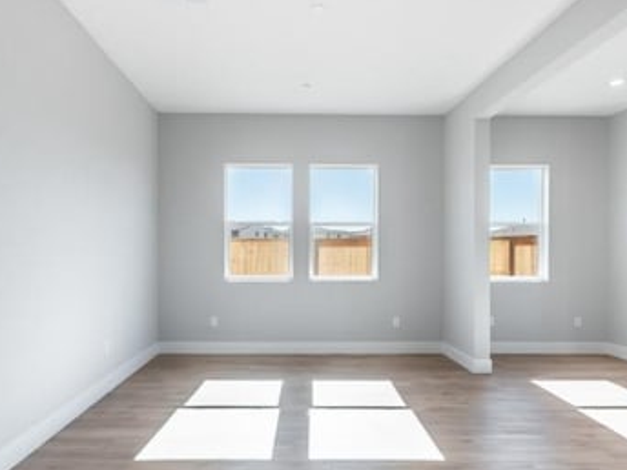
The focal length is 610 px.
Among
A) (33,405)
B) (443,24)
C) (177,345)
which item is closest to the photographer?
(33,405)

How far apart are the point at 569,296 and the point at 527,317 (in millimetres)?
554

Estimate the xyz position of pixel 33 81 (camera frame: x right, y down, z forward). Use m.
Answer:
(-1.65, -0.90, 3.58)

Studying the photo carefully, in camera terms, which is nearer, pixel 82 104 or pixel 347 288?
pixel 82 104

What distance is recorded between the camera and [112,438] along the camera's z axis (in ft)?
12.4

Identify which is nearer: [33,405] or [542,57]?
[33,405]

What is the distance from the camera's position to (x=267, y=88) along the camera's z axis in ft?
20.2

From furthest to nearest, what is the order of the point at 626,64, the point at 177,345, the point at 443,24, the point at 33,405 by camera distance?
the point at 177,345
the point at 626,64
the point at 443,24
the point at 33,405

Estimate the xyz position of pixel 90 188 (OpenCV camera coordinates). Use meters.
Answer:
(-1.71, -0.35, 4.64)

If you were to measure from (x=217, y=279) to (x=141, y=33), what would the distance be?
330cm

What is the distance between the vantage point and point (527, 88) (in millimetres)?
5044

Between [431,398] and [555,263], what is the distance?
10.5 ft

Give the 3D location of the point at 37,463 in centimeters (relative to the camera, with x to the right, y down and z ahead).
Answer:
(-151, 125, 328)

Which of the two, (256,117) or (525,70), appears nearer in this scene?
(525,70)

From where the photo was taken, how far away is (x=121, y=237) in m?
5.50

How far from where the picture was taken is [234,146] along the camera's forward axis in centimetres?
725

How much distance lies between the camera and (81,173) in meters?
4.42

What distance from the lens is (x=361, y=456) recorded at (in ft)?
11.3

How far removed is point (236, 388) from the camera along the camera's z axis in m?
5.22

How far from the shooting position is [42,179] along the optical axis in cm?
369

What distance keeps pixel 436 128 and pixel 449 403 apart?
367 centimetres

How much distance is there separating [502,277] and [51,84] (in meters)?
5.49

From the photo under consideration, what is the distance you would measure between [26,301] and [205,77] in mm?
3016
